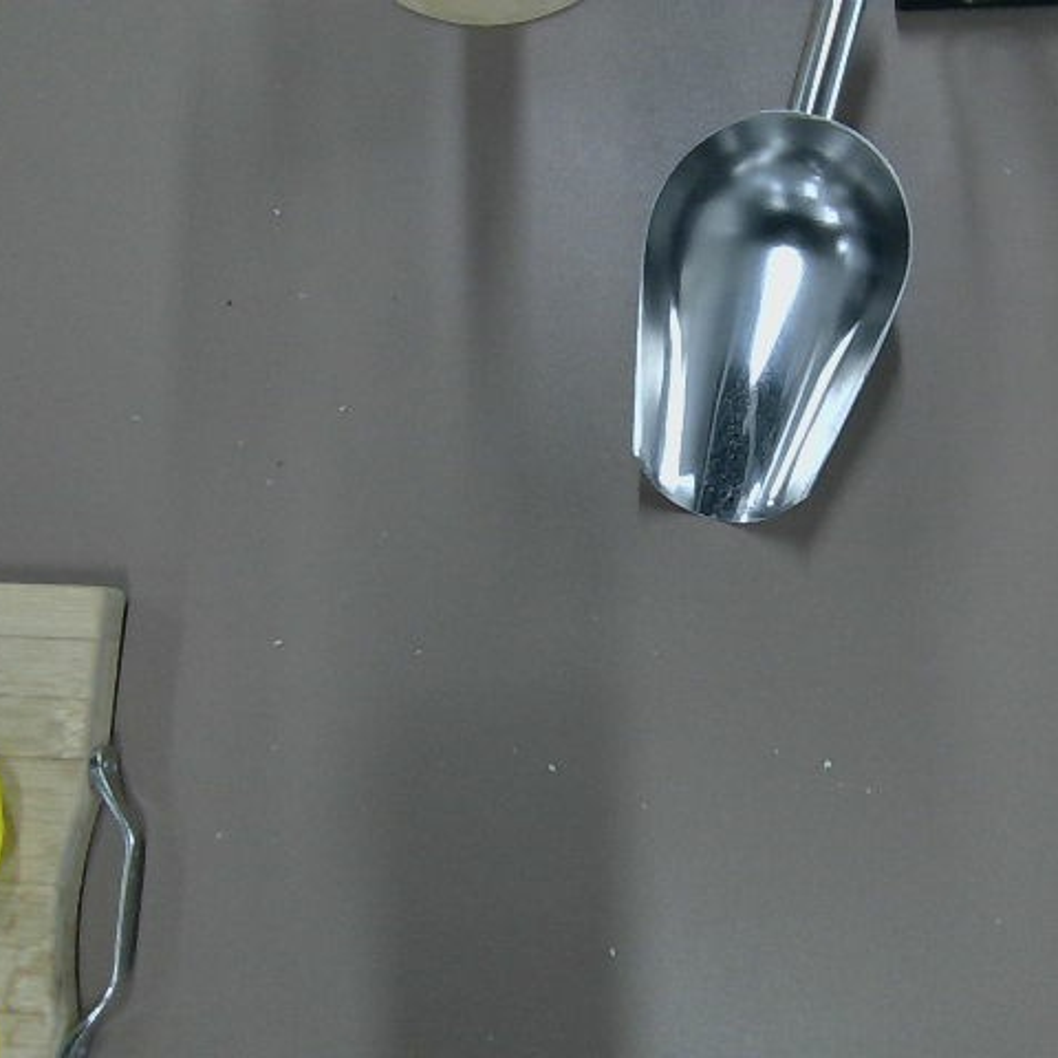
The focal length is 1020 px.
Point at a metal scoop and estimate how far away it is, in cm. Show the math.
Location: (779, 221)
Edges: (647, 248), (906, 270)
Span in pixels = sqrt((906 - 647)^2 + (270 - 248)^2) = 260 px
Actual span ≈ 9.5 cm
Distance from the camera = focal length * actual span / span in pixels = 1020 * 9.5 / 260 = 37.3 cm
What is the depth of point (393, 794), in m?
0.386
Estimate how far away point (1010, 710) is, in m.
0.379
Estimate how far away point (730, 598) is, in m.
0.392
